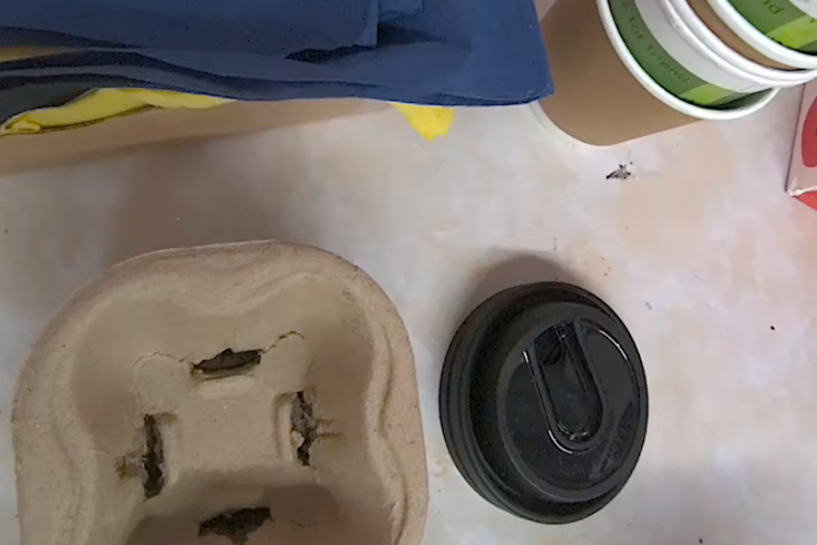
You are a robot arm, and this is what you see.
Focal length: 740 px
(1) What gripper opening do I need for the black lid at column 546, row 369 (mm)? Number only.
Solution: 84
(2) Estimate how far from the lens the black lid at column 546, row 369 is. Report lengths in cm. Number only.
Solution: 29.4
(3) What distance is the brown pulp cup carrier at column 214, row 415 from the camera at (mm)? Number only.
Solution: 240
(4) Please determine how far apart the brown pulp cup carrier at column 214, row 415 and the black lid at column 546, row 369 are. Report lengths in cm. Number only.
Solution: 12.6
